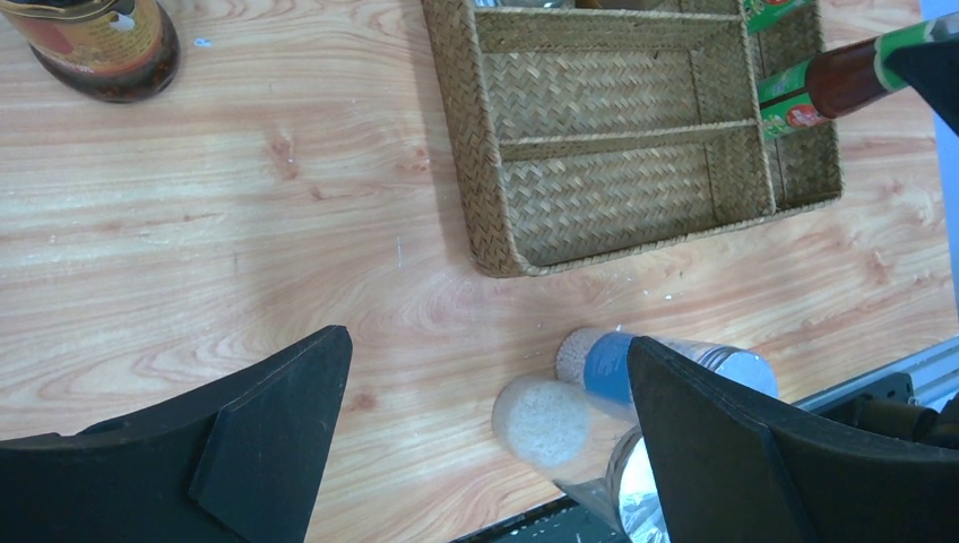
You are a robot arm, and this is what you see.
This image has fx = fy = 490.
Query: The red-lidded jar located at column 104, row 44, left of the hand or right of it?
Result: left
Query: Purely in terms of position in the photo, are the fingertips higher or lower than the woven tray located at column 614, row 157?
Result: Lower
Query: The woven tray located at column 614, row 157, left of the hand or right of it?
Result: right
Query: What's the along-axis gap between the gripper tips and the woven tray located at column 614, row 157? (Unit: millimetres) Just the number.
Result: 264
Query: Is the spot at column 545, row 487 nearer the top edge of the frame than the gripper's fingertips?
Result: No
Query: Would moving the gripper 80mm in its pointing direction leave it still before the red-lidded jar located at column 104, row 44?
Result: Yes
